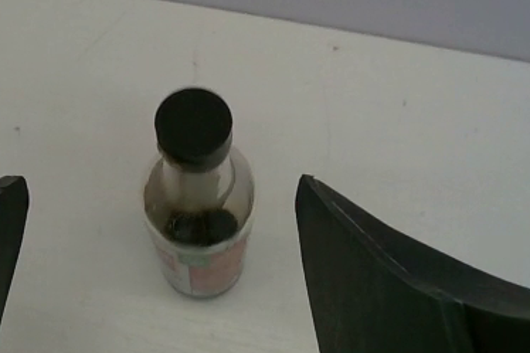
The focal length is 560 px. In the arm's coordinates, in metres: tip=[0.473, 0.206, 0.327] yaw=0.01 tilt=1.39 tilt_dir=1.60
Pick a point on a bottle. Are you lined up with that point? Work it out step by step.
Bottle: at (197, 214)
Spot straight below the gripper: (202, 348)
Offset right in the image: about 0.004 m
Offset up in the image: about 0.040 m
Image right, in the arm's axes = (cos(yaw), sin(yaw)) = (cos(0.01), sin(0.01)) = (1.000, 0.010)
Image up, in the arm's axes = (-sin(yaw), cos(yaw)) = (-0.010, 1.000)
Move = offset right * image right + offset up * image up = 0.004 * (1.000, 0.010) + 0.040 * (-0.010, 1.000) = (0.004, 0.040) m
New position = tip + move = (0.473, 0.206) + (0.004, 0.040) = (0.477, 0.246) m
Length of the move = sqrt(0.004^2 + 0.040^2) = 0.040 m
Lined up (within 0.02 m)? 0.040 >= 0.02, so no
